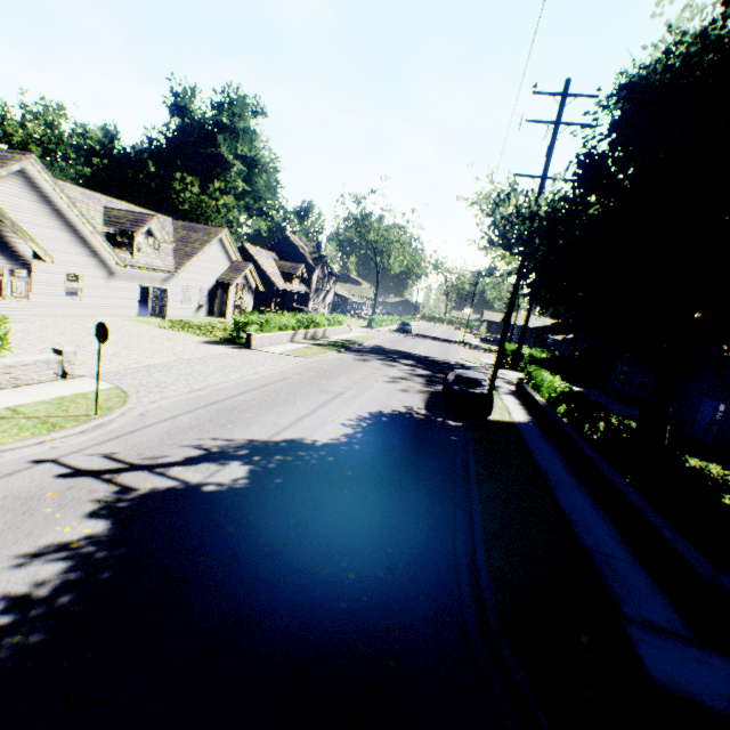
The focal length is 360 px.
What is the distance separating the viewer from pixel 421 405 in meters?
16.0

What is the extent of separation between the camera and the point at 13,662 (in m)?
3.58

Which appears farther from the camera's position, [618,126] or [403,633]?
[618,126]

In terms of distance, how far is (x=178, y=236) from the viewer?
30.7 metres

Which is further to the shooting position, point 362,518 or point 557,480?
point 557,480

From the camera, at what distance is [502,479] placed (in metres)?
9.66

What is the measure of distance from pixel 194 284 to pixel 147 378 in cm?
1982

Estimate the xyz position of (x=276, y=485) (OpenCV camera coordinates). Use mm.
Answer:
(-1835, 2498, 7578)

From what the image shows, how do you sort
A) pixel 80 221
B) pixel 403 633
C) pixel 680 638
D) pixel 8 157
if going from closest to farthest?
pixel 403 633 < pixel 680 638 < pixel 8 157 < pixel 80 221

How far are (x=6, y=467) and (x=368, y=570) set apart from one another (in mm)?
6672

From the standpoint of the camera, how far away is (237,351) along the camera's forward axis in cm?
1998

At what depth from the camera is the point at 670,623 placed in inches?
221

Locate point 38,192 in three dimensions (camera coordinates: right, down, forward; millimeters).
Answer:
(-16186, -8559, 18078)

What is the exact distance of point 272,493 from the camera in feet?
23.8

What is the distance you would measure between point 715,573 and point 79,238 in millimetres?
27992

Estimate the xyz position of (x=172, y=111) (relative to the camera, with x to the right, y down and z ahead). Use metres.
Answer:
(-35.28, -46.59, 67.00)

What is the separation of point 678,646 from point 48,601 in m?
8.29

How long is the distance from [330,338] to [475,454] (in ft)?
75.7

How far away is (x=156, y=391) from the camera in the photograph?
11.6 metres

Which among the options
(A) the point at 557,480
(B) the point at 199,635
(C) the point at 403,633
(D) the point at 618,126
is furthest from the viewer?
(A) the point at 557,480

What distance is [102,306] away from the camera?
22625 millimetres

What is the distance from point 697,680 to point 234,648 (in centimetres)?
585

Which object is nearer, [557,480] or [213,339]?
[557,480]
